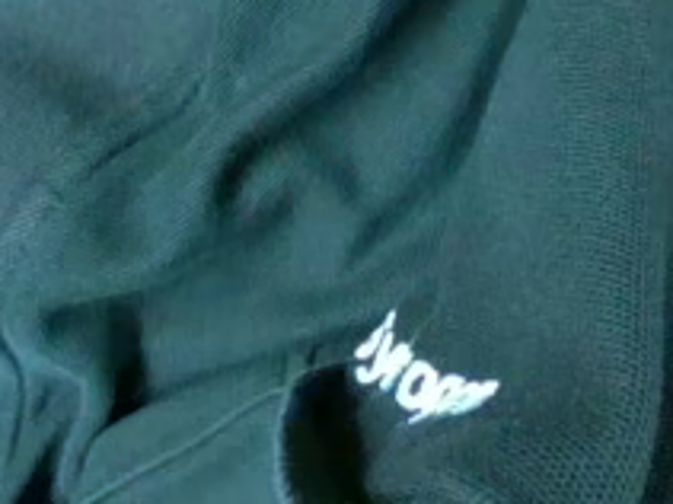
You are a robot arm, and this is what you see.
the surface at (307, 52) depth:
18.6 centimetres
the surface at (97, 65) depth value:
20.4 centimetres
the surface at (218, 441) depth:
20.1 centimetres
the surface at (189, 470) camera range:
20.3 centimetres
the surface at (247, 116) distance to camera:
18.7 centimetres
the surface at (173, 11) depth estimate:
20.3 centimetres
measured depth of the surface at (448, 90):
19.3 centimetres
